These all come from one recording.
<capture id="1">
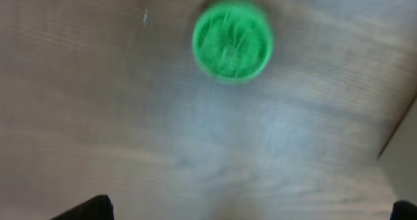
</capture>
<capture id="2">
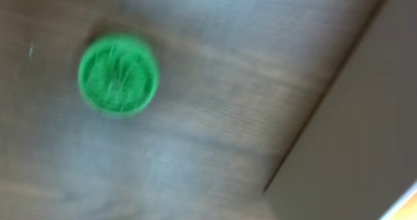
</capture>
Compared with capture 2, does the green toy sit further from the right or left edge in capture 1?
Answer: left
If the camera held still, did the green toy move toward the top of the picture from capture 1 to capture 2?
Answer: no
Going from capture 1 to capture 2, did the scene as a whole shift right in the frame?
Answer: no
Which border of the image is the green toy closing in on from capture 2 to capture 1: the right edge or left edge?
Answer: right edge
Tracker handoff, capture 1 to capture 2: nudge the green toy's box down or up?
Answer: down
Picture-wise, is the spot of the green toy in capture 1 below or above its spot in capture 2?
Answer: above
